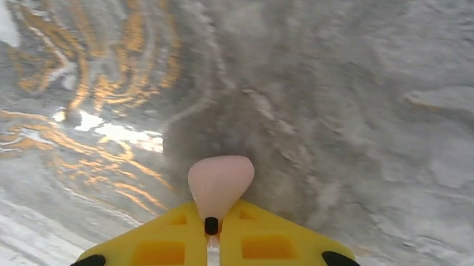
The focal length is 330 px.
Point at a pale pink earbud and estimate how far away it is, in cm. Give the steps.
Location: (219, 179)
Edge pixels: (189, 170), (235, 201)
Size in the image = √((235 − 189)² + (201 − 170)²) = 55 px
Physical size ≈ 1.5 cm
Depth = focal length × physical size / size in the image = 330 × 1.5 / 55 = 9.0 cm
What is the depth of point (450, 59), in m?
0.073
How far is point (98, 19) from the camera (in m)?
0.080
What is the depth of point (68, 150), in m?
0.095
